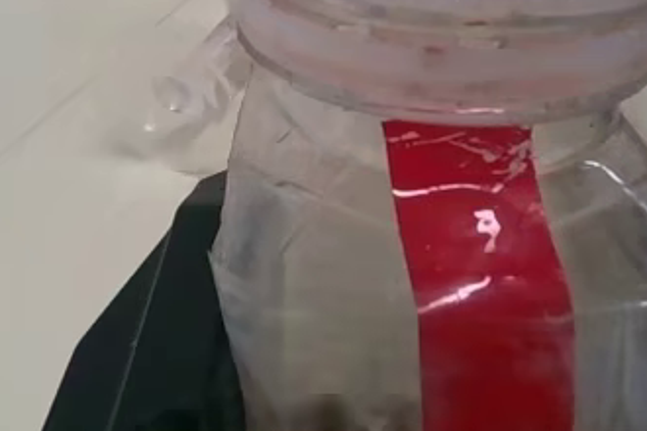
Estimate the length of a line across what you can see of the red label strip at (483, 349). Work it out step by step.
Real size ≈ 1.1 cm
Endpoints: (421, 356), (573, 340)
Size in the image = √((573 − 421)² + (356 − 340)²) = 153 px
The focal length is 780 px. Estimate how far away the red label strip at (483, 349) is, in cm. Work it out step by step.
Distance = focal length × real size ÷ size in the image = 780 × 1.1 ÷ 153 = 5.6 cm
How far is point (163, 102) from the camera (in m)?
0.314
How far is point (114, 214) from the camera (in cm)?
29.9
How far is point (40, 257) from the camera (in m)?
0.281
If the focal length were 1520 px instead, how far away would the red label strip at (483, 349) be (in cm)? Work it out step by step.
Distance = focal length × real size ÷ size in the image = 1520 × 1.1 ÷ 153 = 10.9 cm
